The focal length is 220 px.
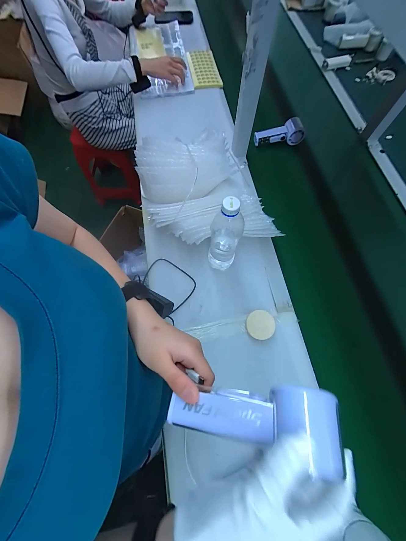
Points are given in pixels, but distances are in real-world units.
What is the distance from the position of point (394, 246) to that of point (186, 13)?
128.3cm

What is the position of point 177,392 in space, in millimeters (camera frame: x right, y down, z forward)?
(-25, 122, 218)

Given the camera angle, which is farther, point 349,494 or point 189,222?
point 189,222

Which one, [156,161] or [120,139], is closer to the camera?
[156,161]

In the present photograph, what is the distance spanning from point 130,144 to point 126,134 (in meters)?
0.05

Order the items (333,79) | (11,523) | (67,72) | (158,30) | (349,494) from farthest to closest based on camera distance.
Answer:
1. (158,30)
2. (333,79)
3. (67,72)
4. (349,494)
5. (11,523)

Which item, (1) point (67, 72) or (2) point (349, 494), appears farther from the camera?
(1) point (67, 72)

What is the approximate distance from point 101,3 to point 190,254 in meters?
1.22

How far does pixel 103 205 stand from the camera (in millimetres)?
1789

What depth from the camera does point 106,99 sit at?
1.06m

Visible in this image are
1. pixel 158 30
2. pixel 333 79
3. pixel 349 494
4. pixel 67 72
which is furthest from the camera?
pixel 158 30

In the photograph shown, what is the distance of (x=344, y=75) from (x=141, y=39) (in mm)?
856

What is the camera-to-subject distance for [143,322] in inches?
10.25

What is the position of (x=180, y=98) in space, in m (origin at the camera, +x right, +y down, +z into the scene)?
(-0.084, -0.631, 0.801)

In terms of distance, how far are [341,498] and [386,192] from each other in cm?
80.4

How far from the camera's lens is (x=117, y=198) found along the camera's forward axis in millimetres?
1672

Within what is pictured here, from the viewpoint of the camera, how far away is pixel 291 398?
18.3 cm

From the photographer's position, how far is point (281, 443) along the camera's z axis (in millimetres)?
163

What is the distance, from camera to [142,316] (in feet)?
0.88

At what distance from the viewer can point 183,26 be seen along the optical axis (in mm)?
997

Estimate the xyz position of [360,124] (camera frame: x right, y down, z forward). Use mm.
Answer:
(526, -488, 730)

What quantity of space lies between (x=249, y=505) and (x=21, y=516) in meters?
0.14

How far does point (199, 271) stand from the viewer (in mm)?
554
